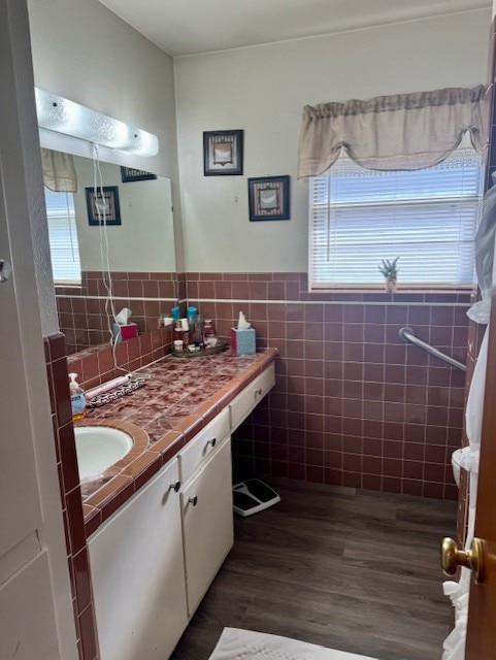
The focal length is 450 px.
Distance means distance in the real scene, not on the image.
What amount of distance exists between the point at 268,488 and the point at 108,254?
5.30 ft

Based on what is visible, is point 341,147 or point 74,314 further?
point 341,147

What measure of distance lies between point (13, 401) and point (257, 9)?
2109mm

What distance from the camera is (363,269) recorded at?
97.3 inches

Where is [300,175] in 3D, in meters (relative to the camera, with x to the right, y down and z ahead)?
(0.27, -0.79, 2.29)

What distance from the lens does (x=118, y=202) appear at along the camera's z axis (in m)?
2.11

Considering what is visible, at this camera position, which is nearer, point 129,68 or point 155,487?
point 155,487

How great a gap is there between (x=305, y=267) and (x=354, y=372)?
2.17 feet

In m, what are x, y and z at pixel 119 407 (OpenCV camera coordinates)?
(-0.51, 0.31, 1.75)

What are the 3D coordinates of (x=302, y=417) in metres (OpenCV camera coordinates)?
(0.33, 0.53, 2.69)

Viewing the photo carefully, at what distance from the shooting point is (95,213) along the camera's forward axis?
1.95 m

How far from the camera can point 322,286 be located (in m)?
2.56

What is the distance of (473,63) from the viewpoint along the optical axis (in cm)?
211

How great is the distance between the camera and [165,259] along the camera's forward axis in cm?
252

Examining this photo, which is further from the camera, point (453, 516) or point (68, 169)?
point (453, 516)

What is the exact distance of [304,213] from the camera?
2484mm

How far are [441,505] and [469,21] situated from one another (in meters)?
2.45

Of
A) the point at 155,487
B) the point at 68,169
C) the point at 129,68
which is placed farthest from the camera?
the point at 129,68

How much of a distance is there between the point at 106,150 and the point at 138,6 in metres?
0.65

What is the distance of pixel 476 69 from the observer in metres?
2.11

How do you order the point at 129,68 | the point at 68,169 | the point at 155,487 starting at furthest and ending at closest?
the point at 129,68 → the point at 68,169 → the point at 155,487

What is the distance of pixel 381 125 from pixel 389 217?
0.46m

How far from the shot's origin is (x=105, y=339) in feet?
6.72
